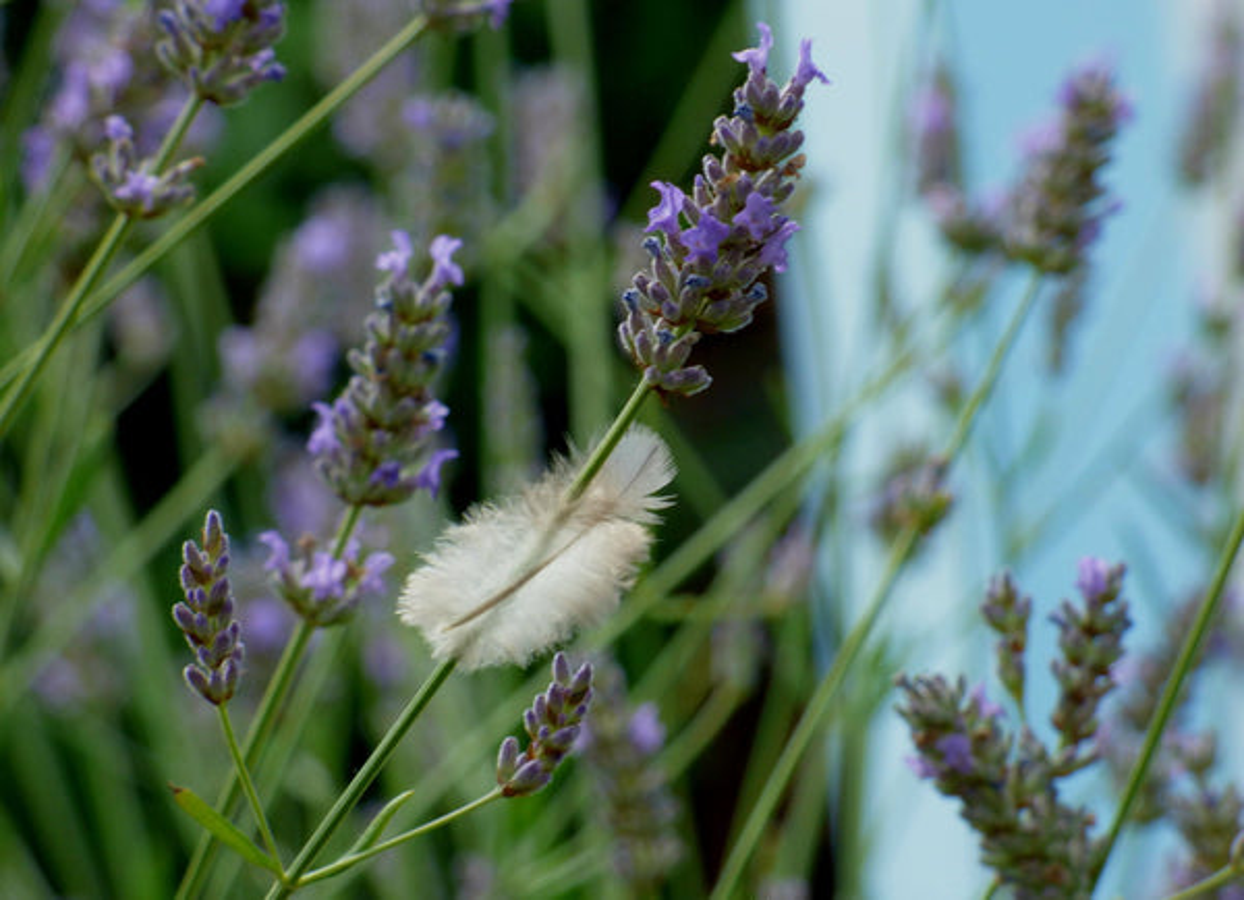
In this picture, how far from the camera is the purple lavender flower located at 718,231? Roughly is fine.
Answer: 11 inches.
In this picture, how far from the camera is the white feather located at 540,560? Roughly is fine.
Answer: 11 inches.
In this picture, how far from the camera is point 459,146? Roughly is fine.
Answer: 21 inches.
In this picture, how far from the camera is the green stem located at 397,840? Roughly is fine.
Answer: 12 inches.
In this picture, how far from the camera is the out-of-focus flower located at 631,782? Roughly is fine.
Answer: 17 inches.
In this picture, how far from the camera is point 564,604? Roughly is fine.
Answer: 11 inches.
